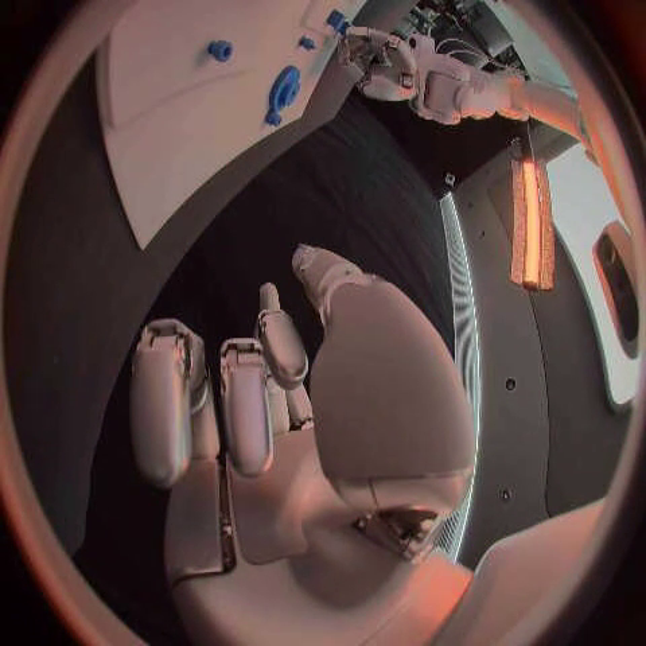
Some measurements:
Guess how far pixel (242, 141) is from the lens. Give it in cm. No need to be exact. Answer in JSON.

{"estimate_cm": 20}

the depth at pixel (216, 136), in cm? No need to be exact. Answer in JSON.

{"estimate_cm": 14}

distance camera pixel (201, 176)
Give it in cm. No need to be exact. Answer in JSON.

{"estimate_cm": 16}

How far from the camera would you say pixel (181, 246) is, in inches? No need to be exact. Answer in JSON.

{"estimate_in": 8}

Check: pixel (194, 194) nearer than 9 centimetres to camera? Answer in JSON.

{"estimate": false}

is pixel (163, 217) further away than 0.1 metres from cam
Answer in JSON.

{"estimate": true}

